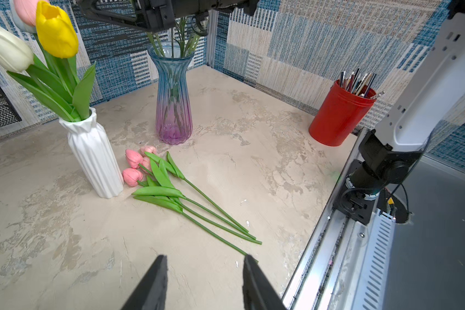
Determine the left-right offset of the yellow tulip at (56, 33) from the fingertips. Give it in millimeters.
137 left
How far must the arm move sideways so the gripper is aligned with the pink tulip at (131, 174), in millimeters?
164 left
Robot, is the bloom at (7, 48) under 400 millimetres from your finger tips? Write 1 for yes and 0 for no.
1
Approach-axis distance from fingertips to the pink tulip at (131, 174), please. Give it in millimeters. Just the number.
287
Give me the fingertip distance to the white vase. Give it in millimeters. Just the number.
285
